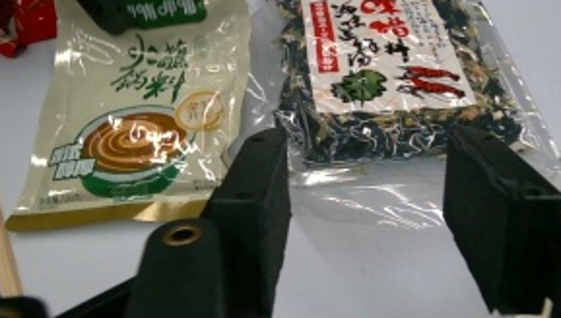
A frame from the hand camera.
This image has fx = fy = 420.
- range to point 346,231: 222 mm
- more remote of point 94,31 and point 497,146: point 94,31
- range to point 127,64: 281 mm
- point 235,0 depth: 281 mm
